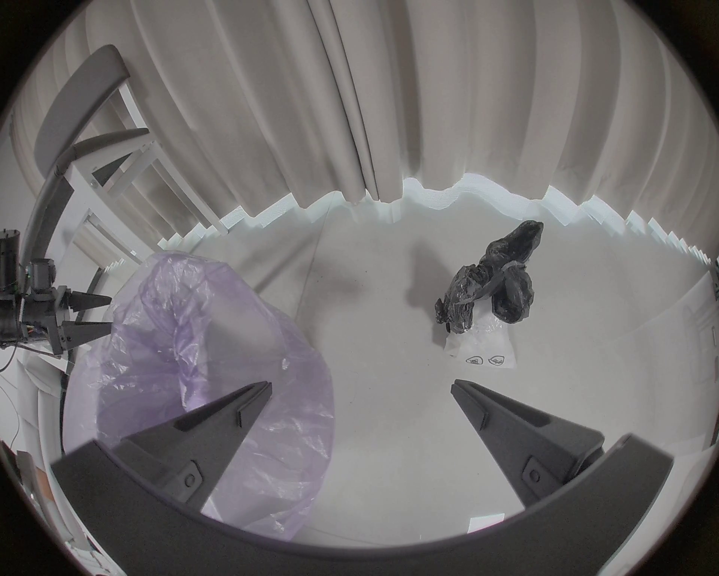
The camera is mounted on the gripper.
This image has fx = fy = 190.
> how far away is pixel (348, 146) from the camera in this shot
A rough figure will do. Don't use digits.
thirty-five centimetres
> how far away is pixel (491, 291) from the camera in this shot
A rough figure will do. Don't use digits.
seventeen centimetres
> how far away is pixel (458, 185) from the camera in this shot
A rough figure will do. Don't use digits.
forty-seven centimetres
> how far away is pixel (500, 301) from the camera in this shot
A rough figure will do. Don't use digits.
sixteen centimetres
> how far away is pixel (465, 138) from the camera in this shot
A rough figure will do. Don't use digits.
thirty-three centimetres
